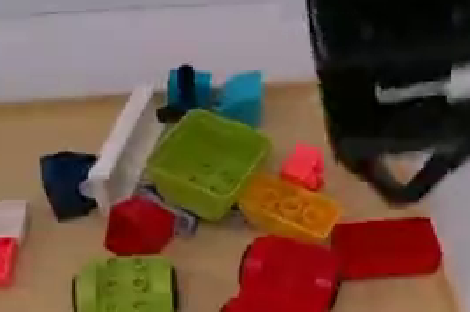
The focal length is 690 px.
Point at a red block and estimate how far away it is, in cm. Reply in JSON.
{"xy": [397, 246], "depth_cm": 44.0}
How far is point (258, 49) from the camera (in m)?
0.600
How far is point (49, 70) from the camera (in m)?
0.575
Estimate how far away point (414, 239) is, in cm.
44.1
